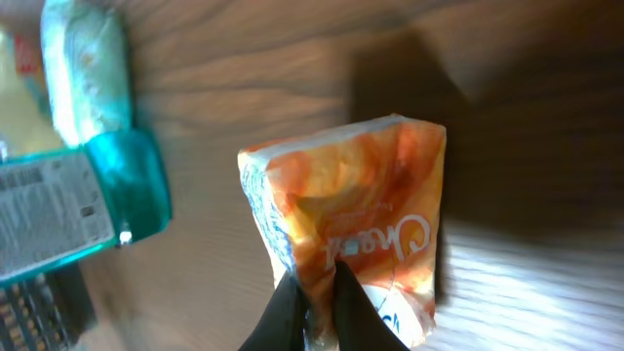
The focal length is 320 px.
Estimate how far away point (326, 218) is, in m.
0.083
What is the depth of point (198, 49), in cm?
15.7
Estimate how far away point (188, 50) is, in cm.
16.2
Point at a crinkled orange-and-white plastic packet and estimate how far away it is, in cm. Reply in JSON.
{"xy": [343, 183], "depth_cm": 8.3}
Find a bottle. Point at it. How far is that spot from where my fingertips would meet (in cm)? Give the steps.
Where the fingertips would meet: at (308, 290), depth ≈ 9.5 cm
Bottle: at (85, 203), depth ≈ 18.6 cm
Ahead = object depth − fingertip depth = 18.6 − 9.5 = 9.1 cm
Right of the fingertips ≈ -13.3 cm
Down from the fingertips ≈ -1.7 cm
Straight-line distance = √(ahead² + right² + down²) = √(9.1² + (-13.3)² + (-1.7)²) = 16.2 cm
